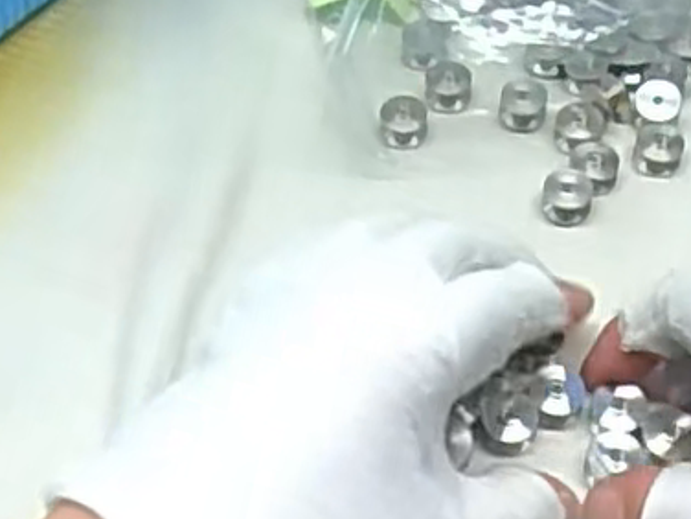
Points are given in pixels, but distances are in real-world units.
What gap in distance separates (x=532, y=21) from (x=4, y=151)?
168 mm

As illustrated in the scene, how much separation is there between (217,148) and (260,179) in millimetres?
18

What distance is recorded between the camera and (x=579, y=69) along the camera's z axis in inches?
14.66

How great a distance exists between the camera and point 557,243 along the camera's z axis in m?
0.337

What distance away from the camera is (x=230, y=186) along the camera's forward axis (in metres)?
0.358

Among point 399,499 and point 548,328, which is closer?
point 399,499

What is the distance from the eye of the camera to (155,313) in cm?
33.2

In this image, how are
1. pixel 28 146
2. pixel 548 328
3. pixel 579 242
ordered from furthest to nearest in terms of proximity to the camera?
pixel 28 146, pixel 579 242, pixel 548 328

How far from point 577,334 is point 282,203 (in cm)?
9.9

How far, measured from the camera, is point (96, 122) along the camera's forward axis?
0.377 metres

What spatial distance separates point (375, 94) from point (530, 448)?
128 millimetres

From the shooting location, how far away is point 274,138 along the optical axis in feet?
1.205

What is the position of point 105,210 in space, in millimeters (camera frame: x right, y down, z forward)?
(-72, -15, 354)

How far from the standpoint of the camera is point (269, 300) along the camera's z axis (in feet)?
0.958

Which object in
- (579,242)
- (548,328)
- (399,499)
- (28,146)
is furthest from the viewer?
(28,146)

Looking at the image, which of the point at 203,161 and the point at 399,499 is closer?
the point at 399,499

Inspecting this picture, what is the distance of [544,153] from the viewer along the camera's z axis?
1.189 feet

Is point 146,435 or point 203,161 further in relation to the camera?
point 203,161

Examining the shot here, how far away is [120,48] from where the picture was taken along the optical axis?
1.299ft

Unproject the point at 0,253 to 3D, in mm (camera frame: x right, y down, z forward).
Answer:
(-100, -2, 348)

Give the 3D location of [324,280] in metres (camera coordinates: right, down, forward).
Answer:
(-0.005, 0.005, 0.291)

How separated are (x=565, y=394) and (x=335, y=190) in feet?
0.318

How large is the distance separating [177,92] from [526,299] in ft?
0.502
